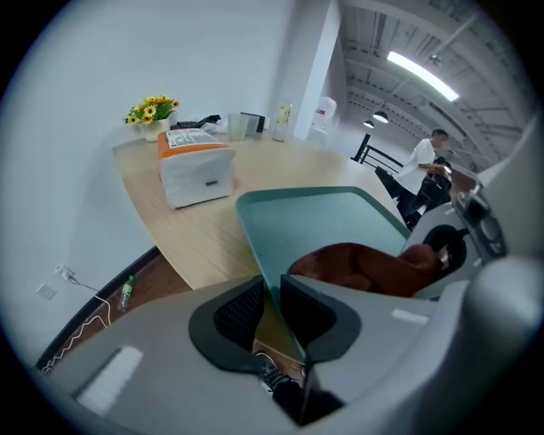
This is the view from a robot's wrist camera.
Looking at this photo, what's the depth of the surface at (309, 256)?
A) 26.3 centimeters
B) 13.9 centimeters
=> B
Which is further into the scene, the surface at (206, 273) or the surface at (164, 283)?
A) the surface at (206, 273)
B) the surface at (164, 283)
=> B
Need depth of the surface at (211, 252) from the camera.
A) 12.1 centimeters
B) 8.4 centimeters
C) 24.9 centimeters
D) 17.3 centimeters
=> A
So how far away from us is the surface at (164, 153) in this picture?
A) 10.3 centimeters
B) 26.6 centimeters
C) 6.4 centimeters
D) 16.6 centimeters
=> A
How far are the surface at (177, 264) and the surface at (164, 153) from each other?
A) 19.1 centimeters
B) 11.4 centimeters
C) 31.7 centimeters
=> B
